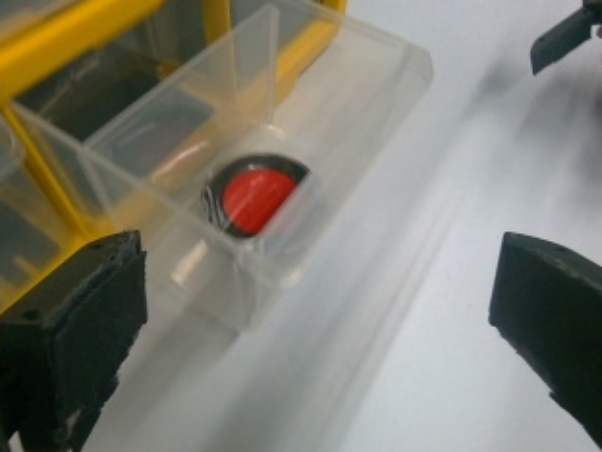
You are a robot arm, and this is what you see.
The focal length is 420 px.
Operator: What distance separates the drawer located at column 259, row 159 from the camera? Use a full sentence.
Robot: The z-distance from the camera to the drawer located at column 259, row 159 is 219 mm.
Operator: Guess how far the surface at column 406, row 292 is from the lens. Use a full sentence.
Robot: In camera coordinates, the surface at column 406, row 292 has a depth of 225 mm.
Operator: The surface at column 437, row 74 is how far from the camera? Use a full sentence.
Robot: In camera coordinates, the surface at column 437, row 74 has a depth of 337 mm.
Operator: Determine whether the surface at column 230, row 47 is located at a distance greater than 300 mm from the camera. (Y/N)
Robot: N
